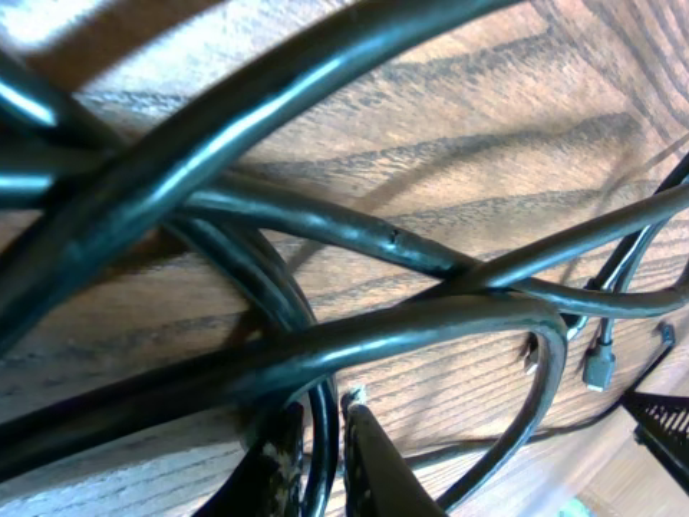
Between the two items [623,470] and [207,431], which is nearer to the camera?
[207,431]

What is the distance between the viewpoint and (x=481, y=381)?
16.3cm

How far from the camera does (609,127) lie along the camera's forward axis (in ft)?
0.382

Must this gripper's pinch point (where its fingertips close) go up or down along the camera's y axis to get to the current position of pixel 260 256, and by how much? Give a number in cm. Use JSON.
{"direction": "up", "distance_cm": 3.4}

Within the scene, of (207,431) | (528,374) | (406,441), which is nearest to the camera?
(207,431)

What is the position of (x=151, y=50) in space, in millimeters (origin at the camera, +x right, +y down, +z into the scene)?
(-20, -21, 46)

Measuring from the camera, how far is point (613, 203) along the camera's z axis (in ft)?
0.480

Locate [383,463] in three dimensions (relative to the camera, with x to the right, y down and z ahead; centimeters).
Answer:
(0.6, 3.0, 6.7)

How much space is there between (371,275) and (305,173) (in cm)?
3.0

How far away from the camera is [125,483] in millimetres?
79

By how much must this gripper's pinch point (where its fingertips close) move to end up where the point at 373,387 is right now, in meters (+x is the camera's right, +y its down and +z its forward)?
(0.012, -0.002, 0.020)

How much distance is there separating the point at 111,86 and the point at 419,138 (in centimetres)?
4.7

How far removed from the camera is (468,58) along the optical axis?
0.240 feet

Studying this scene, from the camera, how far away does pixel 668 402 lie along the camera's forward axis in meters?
0.419

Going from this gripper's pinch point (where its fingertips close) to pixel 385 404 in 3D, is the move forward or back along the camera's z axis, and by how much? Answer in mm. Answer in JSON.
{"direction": "forward", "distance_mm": 31}

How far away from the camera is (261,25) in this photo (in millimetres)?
52

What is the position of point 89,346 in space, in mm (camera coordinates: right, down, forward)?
(-33, 12, 60)

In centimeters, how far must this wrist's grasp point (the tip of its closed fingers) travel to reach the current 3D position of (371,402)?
2.7

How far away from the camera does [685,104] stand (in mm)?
138

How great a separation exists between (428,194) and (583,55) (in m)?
0.042

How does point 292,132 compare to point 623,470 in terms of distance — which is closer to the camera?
point 292,132

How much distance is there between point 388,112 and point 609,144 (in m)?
0.082

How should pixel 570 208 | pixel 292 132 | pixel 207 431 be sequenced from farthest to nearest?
1. pixel 570 208
2. pixel 207 431
3. pixel 292 132

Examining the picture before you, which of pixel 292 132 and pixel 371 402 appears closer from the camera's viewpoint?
pixel 292 132

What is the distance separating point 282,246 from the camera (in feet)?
0.235

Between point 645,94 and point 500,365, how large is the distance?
0.093 m

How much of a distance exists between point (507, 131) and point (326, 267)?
4.4 cm
